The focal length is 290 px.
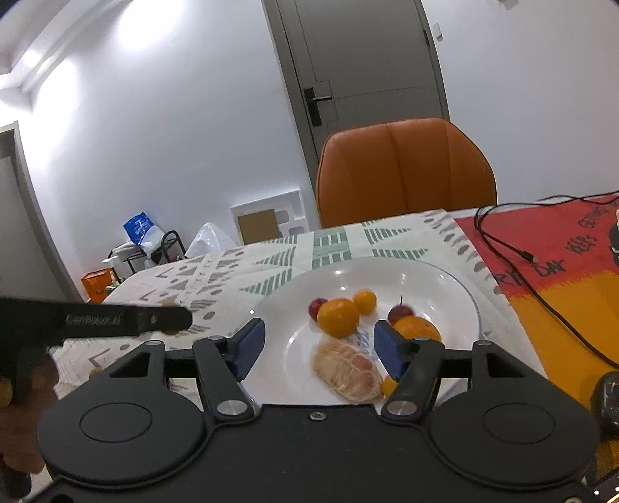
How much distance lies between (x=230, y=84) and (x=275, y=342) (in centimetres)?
167.0

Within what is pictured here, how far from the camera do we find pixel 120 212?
1.837 metres

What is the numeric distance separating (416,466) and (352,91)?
1.692 metres

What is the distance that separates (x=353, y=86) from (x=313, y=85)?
0.221 metres

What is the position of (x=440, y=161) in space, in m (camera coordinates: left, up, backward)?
(-0.321, 0.249, -0.688)

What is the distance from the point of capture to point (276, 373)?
0.757 ft

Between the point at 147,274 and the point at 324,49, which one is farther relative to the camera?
the point at 324,49

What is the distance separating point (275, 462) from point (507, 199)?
1.332 meters

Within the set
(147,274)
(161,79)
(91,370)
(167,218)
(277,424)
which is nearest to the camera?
(277,424)

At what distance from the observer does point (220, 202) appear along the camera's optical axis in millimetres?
1772

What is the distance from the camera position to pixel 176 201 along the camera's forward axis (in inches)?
70.19

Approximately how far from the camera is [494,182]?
63.7cm

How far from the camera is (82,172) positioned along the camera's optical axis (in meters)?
1.691

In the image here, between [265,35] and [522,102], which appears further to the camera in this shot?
[265,35]

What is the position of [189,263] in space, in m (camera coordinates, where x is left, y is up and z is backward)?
(0.258, -0.016, -0.538)

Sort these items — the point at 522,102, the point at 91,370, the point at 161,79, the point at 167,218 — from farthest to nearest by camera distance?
the point at 167,218 → the point at 161,79 → the point at 522,102 → the point at 91,370

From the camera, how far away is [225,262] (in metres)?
0.500

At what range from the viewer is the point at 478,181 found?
64.2 cm

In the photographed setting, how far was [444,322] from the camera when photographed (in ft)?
0.735

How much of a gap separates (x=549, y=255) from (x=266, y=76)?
1.631 meters

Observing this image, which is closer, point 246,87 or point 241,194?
point 246,87

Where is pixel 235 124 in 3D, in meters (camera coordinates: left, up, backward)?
(0.497, 0.781, -1.546)

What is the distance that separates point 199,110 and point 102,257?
5.143 feet
